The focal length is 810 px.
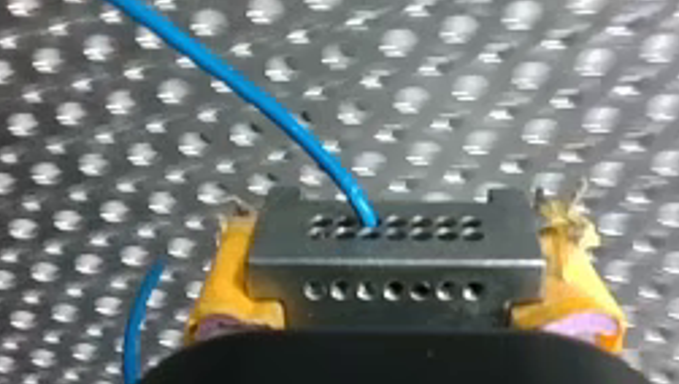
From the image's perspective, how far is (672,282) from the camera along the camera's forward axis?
0.942 feet

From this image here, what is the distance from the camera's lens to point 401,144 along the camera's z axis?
0.922 feet

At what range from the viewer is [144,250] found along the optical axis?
1.059 ft

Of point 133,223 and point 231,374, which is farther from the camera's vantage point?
point 133,223

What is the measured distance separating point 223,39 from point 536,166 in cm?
11.5

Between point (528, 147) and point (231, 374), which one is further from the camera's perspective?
point (528, 147)

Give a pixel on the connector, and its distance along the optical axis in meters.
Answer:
[393,258], 0.116 meters

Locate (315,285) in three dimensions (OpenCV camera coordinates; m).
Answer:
(-0.004, 0.014, 0.121)

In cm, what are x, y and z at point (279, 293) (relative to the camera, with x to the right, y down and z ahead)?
(-0.9, 1.5, 12.0)

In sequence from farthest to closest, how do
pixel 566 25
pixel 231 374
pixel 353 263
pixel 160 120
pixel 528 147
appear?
pixel 160 120
pixel 528 147
pixel 566 25
pixel 353 263
pixel 231 374

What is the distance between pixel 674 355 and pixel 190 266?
19.0 centimetres

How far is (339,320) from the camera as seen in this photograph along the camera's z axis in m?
0.121

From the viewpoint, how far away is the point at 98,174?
1.014 ft

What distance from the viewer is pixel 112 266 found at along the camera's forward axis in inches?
12.94

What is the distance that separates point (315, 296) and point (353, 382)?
3.8 cm

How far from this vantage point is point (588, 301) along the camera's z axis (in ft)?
0.376

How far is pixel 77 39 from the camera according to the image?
285mm

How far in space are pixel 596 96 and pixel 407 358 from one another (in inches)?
7.73

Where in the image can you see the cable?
[147,14]
